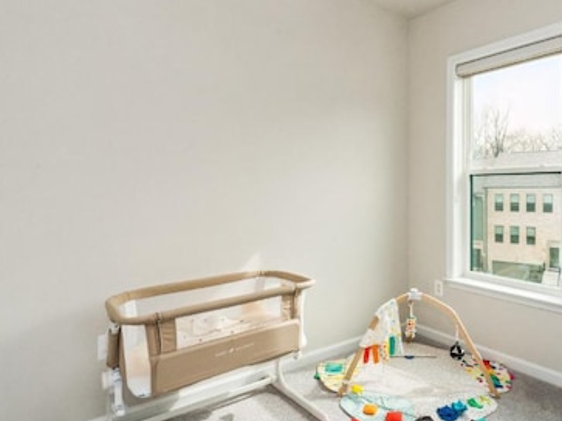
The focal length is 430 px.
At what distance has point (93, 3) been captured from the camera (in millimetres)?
2161

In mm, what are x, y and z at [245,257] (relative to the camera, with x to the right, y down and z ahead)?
(-182, 268, 2626)

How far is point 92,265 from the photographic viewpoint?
2.24 metres

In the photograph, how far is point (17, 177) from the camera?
6.83 feet

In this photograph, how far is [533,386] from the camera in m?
2.32

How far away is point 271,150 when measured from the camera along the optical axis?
267 cm

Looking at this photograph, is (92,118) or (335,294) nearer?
(92,118)

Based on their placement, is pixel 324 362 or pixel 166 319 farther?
pixel 324 362

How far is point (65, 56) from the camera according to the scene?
2.13m

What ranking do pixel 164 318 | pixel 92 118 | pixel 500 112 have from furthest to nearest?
pixel 500 112 → pixel 92 118 → pixel 164 318

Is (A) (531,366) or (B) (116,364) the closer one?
(B) (116,364)

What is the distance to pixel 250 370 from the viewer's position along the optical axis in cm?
264

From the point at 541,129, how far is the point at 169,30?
7.33ft

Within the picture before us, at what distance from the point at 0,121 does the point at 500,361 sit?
294 centimetres

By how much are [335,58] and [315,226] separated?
3.80ft

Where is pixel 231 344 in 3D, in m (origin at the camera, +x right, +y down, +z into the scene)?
(-0.19, 0.58, 2.01)

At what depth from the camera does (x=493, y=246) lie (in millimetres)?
2804

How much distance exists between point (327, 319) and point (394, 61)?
1969 millimetres

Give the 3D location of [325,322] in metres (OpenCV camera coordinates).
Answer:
(0.33, 0.75, 2.96)

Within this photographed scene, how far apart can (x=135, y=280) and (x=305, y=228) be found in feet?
3.35

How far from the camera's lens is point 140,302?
2.33 metres

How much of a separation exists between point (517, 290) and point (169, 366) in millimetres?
2089

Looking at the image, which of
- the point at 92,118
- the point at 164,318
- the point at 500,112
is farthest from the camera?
the point at 500,112
